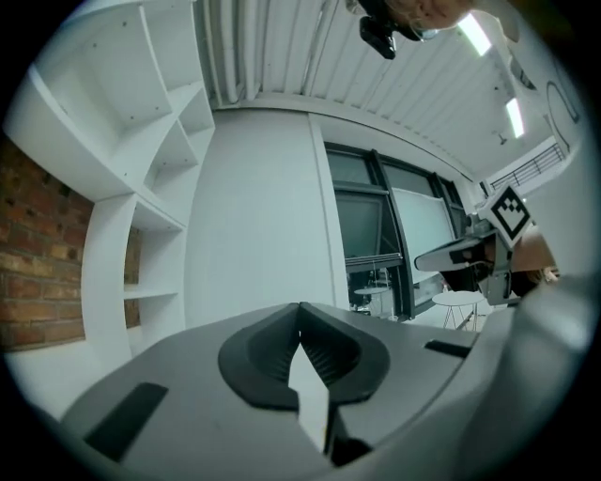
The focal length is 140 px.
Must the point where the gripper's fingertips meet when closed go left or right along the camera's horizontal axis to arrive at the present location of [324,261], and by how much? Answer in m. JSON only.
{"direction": "right", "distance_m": 0.151}

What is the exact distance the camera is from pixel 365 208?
5.173ft

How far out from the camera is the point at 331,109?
4.070 feet

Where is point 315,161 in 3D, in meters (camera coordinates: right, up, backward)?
(0.128, 0.644, -1.090)

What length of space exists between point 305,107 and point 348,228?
1.397 metres

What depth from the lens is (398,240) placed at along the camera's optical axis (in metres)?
1.385

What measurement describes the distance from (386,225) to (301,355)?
1577 mm

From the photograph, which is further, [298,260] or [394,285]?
[394,285]

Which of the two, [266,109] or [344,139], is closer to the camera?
[266,109]

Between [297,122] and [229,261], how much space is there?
4.660 ft

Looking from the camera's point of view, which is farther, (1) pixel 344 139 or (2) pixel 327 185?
(1) pixel 344 139

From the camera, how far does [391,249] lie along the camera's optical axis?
147.5cm

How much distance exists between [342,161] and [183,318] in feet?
7.025

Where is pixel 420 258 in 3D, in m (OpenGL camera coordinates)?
(0.189, -0.032, -0.182)

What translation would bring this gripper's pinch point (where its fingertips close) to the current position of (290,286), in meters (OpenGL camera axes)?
(-0.061, -0.230, -0.702)

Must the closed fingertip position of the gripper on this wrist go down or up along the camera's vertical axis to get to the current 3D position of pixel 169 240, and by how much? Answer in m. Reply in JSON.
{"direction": "up", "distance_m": 0.043}

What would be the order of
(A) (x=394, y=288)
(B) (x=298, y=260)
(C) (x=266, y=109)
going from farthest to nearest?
(A) (x=394, y=288) > (C) (x=266, y=109) > (B) (x=298, y=260)

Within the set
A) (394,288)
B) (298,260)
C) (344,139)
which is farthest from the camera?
(344,139)

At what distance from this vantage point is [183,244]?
1.535 feet

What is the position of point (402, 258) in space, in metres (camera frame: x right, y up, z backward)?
(1.116, -0.223, -1.336)

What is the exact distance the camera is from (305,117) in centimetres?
124.5

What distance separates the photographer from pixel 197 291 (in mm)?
693

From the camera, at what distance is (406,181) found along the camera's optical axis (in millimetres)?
1891

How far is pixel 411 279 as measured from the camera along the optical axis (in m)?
1.250

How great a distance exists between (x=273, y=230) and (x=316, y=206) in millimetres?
353

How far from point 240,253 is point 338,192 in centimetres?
113.6

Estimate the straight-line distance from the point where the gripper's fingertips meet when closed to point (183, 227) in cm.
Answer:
59.6
